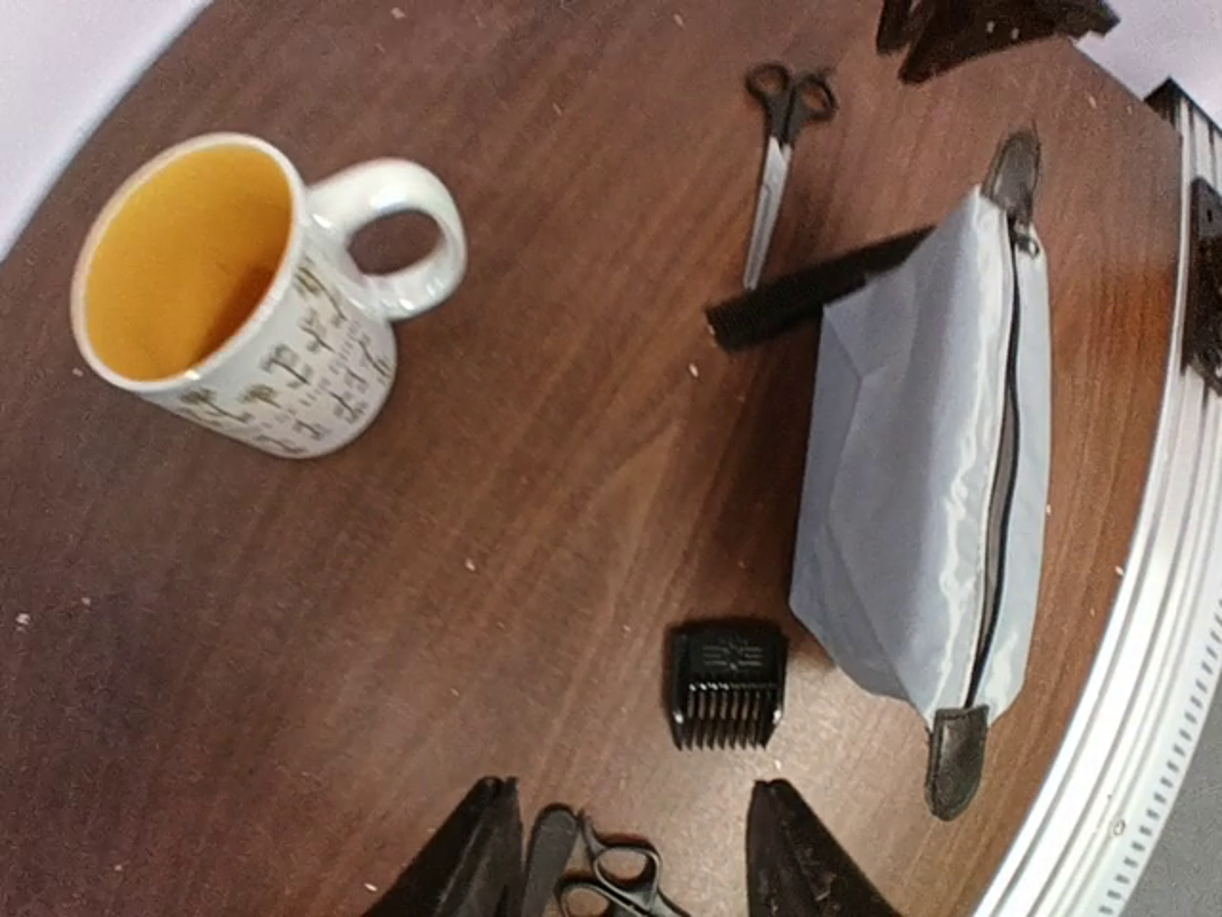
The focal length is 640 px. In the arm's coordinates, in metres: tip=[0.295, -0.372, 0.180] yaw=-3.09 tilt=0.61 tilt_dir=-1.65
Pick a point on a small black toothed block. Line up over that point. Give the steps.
Small black toothed block: pixel (728, 682)
Where the gripper would land: (599, 674)
Gap right in the picture ≈ 0.054 m
Gap up in the picture ≈ -0.004 m
Picture right, in the arm's axes = (cos(yaw), sin(yaw)) = (cos(-3.09), sin(-3.09)) = (-0.999, -0.052)
Picture up, in the arm's axes = (-sin(yaw), cos(yaw)) = (0.052, -0.999)
Move = gap right × picture right + gap up × picture up = 0.054 × (-0.999, -0.052) + (-0.004) × (0.052, -0.999) = (-0.054, 0.001) m
New position = tip + move = (0.295, -0.372) + (-0.054, 0.001) = (0.241, -0.371) m
Length of the move = √((-0.054)² + 0.001²) = 0.054 m
Lined up before moving (within 0.02 m)? 0.054 ≥ 0.02, so no
